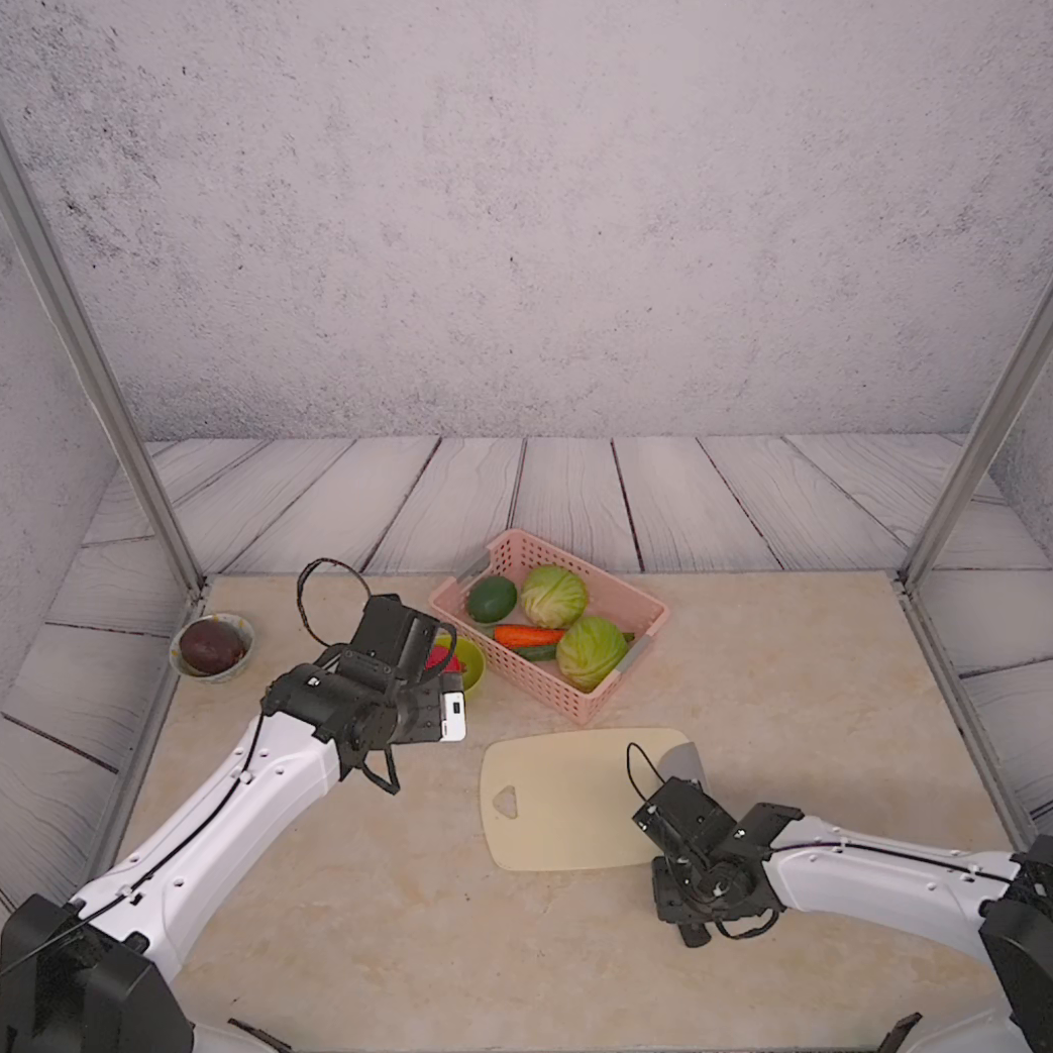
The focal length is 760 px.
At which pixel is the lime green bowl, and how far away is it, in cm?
(465, 652), 108.1 cm
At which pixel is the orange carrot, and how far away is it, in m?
(508, 635), 1.121 m
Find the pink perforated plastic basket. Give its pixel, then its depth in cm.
(538, 687), 104.9 cm
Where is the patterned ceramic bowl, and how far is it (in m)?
(218, 645), 1.067 m
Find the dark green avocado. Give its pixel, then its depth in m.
(491, 600), 1.145 m
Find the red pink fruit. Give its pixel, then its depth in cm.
(454, 665), 104.2 cm
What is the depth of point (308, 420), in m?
1.062
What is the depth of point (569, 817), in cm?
95.1
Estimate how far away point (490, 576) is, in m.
1.184
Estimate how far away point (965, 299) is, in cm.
93.2
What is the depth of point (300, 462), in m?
1.113
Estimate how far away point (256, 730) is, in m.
0.522
